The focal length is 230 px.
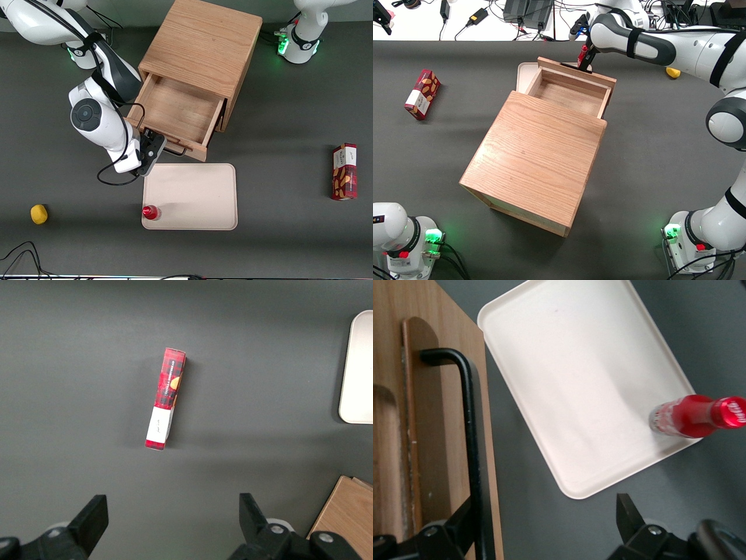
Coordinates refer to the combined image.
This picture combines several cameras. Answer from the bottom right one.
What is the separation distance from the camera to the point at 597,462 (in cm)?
39.0

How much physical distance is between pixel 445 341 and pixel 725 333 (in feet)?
1.40

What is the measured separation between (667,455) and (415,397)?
0.37m

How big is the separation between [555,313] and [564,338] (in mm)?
52

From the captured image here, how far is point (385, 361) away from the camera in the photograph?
0.395ft

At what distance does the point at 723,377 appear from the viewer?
0.37m

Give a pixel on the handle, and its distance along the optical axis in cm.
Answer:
[471, 449], 12.8 cm

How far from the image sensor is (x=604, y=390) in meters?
0.39

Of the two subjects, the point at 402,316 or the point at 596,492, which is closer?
the point at 402,316

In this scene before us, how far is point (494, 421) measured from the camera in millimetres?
412

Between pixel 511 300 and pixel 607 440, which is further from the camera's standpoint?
pixel 511 300

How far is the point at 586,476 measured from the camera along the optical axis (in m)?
0.39

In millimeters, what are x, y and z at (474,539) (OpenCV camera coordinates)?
(-49, 68, 126)

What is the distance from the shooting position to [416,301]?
0.15 meters

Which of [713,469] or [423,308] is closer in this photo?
[423,308]

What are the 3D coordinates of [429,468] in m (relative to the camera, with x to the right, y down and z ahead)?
(-0.082, 0.030, 0.138)

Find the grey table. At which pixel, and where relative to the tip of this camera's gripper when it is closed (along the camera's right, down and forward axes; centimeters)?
[560, 525], offset (0.6, 13.2, 23.9)

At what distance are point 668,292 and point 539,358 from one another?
25.3 cm

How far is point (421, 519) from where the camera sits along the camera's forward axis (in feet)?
0.40
